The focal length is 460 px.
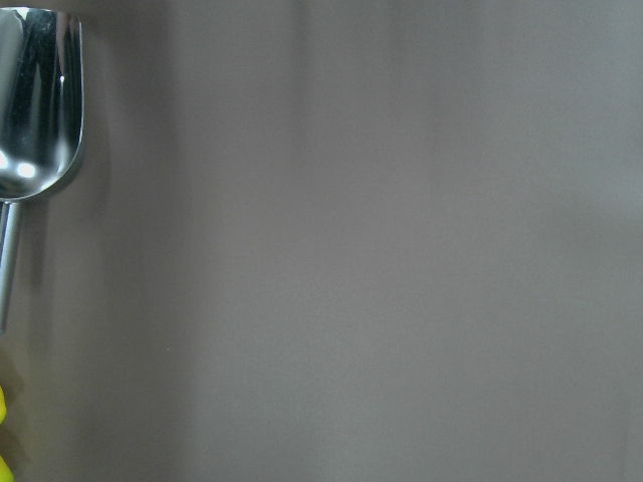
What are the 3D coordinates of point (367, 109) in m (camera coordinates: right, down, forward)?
(0.034, -0.099, 0.355)

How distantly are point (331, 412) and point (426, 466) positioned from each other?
94 millimetres

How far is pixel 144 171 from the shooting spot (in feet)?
1.18

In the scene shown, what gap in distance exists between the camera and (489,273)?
0.37 meters

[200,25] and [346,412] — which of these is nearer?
[200,25]

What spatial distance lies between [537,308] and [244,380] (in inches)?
9.60

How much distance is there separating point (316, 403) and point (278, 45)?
0.28 meters

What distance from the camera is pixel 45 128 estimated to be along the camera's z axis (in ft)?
1.11

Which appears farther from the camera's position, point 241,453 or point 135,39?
point 241,453

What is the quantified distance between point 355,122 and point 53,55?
0.742 ft

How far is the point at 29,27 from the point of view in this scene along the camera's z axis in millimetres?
334

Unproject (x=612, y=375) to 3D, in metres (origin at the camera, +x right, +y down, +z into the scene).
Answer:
(0.238, 0.111, 0.380)

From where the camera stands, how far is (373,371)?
0.38 m

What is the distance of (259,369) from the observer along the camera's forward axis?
380 mm

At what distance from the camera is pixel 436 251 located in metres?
0.37

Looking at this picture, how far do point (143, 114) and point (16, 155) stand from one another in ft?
0.31

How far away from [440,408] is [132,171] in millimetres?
313

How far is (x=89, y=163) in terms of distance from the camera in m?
0.36

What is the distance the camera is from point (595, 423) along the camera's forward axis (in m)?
0.39

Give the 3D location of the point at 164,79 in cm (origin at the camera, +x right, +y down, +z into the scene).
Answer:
(-12.0, -12.1, 35.2)

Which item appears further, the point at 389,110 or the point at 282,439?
the point at 282,439
